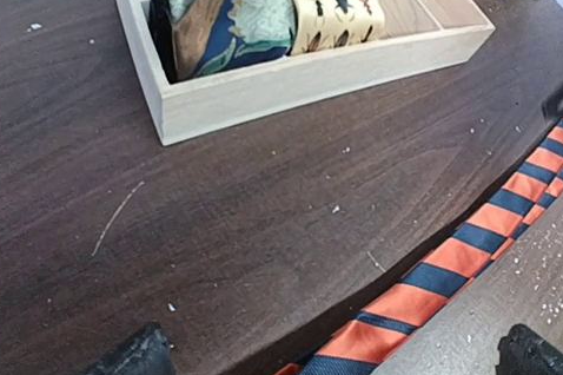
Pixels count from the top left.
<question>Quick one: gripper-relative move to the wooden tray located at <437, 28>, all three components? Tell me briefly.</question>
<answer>0.085 meters right, 0.048 meters up and 0.267 meters forward.</answer>
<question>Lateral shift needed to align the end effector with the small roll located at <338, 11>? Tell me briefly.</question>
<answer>About 0.001 meters right, I think.</answer>
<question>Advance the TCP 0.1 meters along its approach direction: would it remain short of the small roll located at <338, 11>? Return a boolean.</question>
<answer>true</answer>
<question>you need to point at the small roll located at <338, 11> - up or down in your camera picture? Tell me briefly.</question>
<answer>Up, as the camera sees it.</answer>
